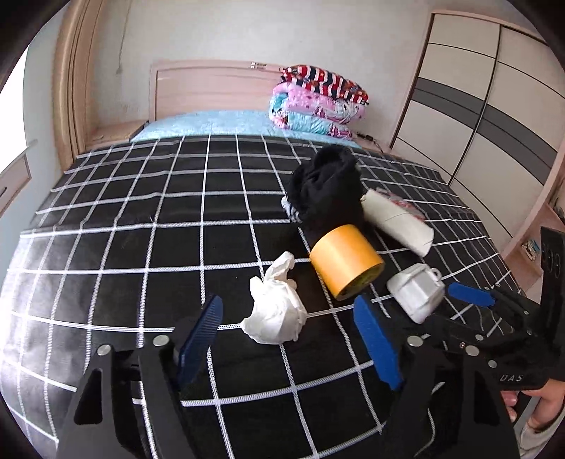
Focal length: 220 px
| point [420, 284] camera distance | 16.9 centimetres |
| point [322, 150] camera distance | 17.3 centimetres |
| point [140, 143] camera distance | 29.1 centimetres |
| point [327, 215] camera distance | 15.9 centimetres |
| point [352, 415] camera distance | 10.4 centimetres |
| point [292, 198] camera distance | 17.1 centimetres |
